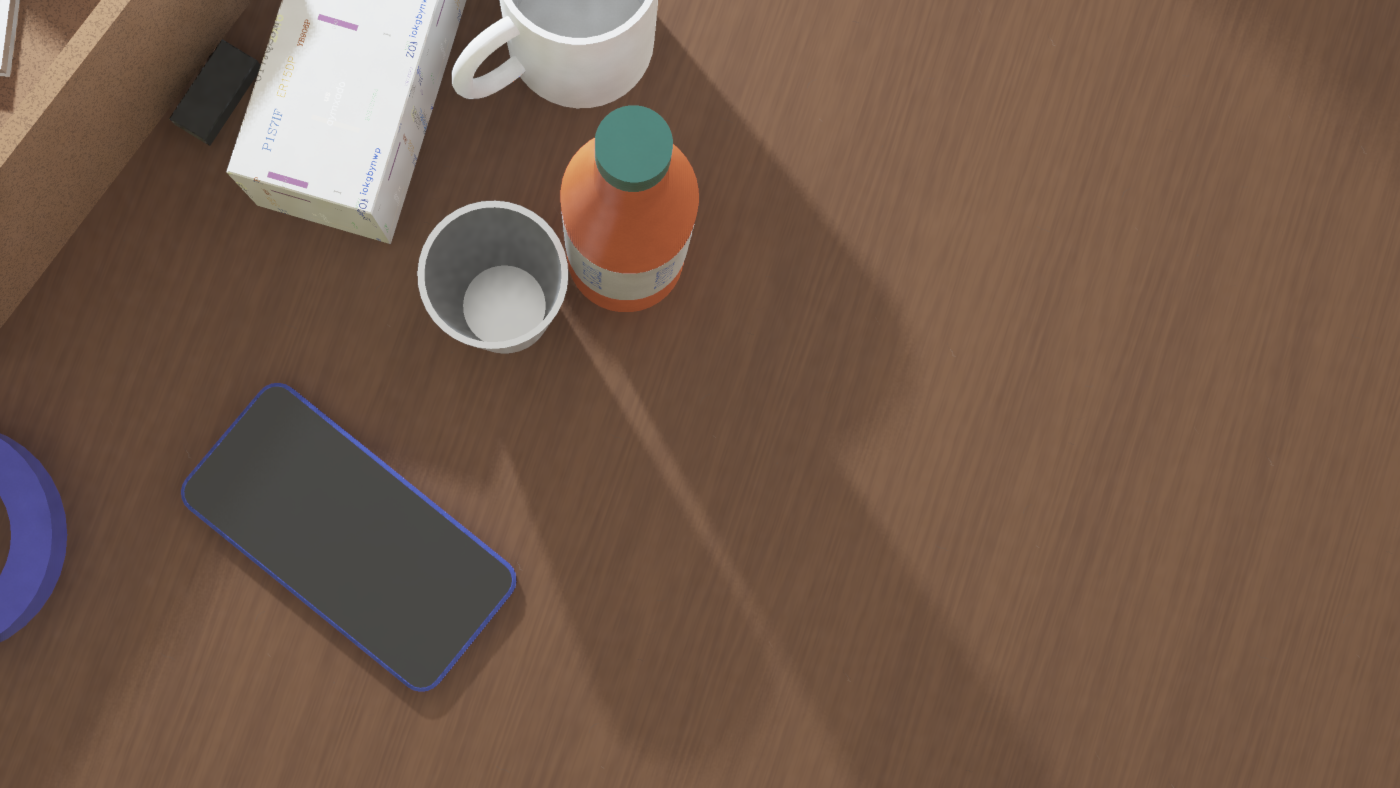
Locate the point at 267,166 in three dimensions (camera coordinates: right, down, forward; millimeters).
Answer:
(-201, -106, 815)

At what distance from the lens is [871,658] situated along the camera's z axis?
882mm

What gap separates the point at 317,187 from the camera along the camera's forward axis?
815 millimetres

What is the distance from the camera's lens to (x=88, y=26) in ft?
2.531

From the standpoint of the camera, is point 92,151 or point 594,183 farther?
point 92,151

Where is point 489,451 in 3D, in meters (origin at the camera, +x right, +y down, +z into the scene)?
(-0.106, 0.029, 0.882)

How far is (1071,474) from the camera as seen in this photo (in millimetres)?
897

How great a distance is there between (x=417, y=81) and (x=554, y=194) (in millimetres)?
99

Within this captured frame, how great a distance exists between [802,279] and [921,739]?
240 millimetres

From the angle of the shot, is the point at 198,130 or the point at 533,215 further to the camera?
the point at 198,130

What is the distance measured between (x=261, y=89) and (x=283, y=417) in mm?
162

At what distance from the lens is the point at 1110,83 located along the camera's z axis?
3.017ft

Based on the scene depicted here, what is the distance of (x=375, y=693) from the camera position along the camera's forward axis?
86.6cm

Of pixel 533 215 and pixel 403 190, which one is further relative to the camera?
pixel 403 190

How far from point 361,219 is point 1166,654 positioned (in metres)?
0.457

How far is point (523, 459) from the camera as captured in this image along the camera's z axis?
882mm

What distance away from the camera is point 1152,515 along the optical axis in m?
0.897
